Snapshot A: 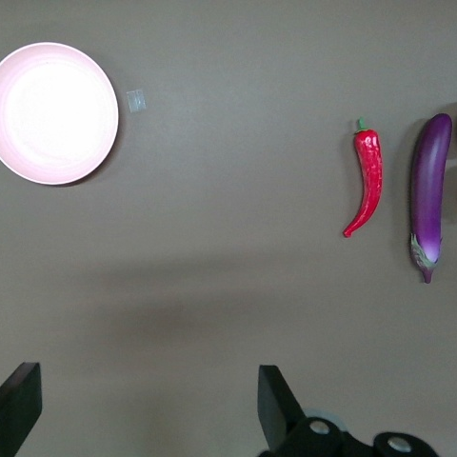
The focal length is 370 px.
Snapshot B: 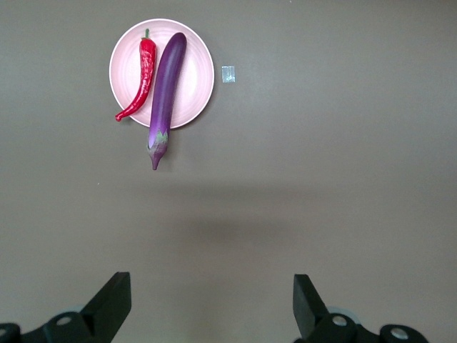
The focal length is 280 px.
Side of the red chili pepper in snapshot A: right.
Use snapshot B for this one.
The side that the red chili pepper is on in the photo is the left.
